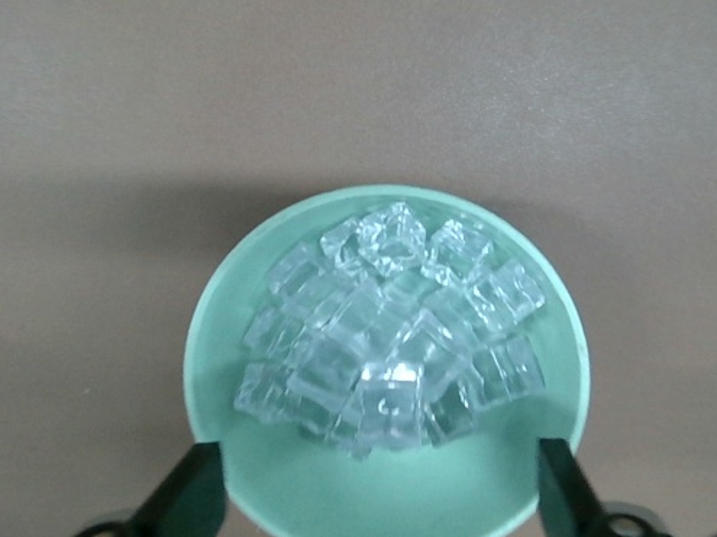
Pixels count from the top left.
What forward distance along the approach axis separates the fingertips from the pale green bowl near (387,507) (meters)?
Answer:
0.04 meters.
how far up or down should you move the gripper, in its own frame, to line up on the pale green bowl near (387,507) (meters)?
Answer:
0.04 meters down.
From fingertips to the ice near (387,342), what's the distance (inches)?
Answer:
2 inches.
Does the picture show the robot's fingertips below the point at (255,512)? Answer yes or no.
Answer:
No.
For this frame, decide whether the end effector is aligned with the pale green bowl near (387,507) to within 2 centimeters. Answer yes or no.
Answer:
No.
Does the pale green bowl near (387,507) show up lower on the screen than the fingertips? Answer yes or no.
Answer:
Yes.
